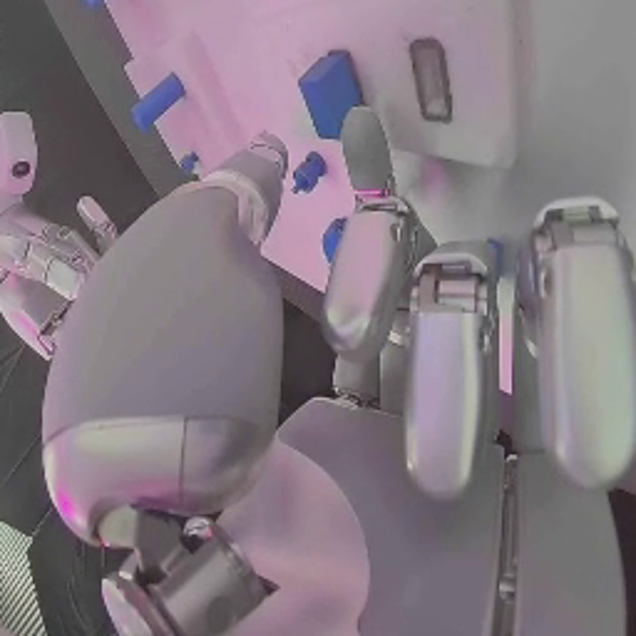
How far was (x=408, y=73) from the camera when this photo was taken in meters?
0.091

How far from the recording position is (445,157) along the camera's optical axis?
107mm

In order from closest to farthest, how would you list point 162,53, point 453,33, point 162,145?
point 453,33
point 162,53
point 162,145

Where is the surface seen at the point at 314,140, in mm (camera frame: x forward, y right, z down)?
(169, -2, -76)

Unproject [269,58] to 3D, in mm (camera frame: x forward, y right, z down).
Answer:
(137, -24, -97)

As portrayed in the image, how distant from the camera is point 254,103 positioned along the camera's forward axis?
177 millimetres

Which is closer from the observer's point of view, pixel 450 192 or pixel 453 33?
pixel 453 33

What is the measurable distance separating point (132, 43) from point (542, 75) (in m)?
0.316

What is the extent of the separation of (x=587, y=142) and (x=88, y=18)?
479mm

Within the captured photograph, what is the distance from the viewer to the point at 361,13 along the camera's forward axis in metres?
0.086

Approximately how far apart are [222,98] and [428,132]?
0.150 metres

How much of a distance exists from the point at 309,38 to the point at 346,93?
26mm

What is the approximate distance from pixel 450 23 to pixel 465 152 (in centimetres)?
3.7

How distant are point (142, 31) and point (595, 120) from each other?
0.294m

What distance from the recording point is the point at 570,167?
0.273ft

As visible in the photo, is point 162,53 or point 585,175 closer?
point 585,175

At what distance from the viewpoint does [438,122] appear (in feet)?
0.321

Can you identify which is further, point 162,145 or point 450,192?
point 162,145

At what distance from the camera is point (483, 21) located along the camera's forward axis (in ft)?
0.212

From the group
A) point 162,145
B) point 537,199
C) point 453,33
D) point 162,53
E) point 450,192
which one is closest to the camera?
point 453,33

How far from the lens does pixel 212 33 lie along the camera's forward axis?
15.2 centimetres

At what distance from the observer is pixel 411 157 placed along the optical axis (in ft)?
0.430

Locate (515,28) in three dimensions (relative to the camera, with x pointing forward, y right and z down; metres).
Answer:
(0.064, 0.053, -0.058)
